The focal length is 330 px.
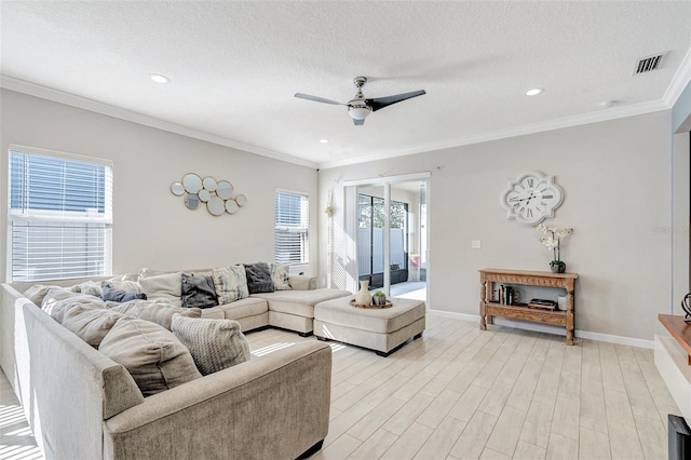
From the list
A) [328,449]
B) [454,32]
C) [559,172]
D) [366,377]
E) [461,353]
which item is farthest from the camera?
[559,172]

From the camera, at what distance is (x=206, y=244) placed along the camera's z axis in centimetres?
480

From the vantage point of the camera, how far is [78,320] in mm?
1634

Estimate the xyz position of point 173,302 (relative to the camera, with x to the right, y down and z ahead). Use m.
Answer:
(-1.93, 0.82, 3.64)

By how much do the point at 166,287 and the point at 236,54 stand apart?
2.62 metres

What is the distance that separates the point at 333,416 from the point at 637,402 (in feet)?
7.68

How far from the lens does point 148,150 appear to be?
4172 mm

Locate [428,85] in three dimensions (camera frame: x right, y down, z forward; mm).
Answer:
(823, -1437, 3240)

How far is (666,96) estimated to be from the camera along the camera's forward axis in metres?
3.47

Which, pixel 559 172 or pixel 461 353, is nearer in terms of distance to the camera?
pixel 461 353

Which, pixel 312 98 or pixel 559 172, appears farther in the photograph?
pixel 559 172

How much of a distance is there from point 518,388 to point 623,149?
314cm

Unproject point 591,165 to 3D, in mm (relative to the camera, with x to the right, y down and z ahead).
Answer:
(3055, -799, 4043)

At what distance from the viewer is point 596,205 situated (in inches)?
157

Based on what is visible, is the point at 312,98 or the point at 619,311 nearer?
the point at 312,98

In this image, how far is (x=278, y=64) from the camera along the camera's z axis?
2846 mm

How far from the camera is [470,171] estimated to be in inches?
194

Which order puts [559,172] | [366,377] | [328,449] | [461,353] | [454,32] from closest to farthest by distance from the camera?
[328,449] → [454,32] → [366,377] → [461,353] → [559,172]

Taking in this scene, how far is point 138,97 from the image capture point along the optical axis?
3553mm

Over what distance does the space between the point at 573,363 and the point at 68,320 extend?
4.14 metres

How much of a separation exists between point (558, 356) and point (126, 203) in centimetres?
520

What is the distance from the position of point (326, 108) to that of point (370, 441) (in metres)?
3.30

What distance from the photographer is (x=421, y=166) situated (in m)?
5.41
